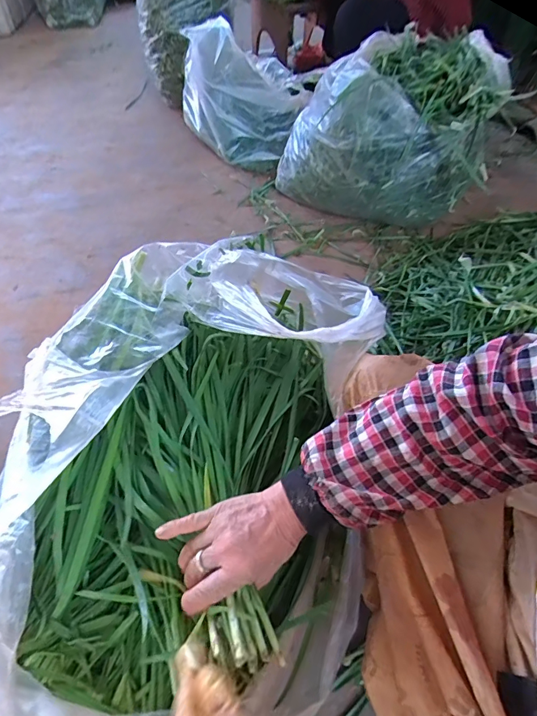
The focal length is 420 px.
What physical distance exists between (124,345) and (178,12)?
5.035 feet

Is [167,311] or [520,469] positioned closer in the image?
[520,469]

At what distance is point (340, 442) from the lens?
40.1 centimetres

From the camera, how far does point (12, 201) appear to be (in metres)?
1.363

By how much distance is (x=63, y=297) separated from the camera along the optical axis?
1.117 metres

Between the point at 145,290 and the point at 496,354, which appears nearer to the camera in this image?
the point at 496,354

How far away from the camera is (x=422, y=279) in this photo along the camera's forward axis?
1.073m

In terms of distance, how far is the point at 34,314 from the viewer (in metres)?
1.082

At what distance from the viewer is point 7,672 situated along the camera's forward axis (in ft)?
1.079

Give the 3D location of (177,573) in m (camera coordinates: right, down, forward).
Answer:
(-0.091, 0.215, 0.414)

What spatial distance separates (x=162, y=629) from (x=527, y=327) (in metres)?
0.833

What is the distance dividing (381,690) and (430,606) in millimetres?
232

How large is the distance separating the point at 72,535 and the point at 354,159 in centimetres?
102.9

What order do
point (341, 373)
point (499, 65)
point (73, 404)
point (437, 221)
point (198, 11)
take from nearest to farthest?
point (73, 404) → point (341, 373) → point (499, 65) → point (437, 221) → point (198, 11)

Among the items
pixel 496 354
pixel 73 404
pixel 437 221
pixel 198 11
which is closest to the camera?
pixel 496 354

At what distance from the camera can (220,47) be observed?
1279 mm

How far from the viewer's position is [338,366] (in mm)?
522

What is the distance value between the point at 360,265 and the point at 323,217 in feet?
0.714

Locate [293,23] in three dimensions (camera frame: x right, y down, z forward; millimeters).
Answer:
(99, -1347, 1671)

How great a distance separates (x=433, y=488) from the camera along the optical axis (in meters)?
0.376

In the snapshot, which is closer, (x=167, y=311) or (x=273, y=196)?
(x=167, y=311)

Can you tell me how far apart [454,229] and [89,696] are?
4.518 feet

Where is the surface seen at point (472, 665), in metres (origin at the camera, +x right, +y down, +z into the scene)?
(0.164, 0.246, 0.333)
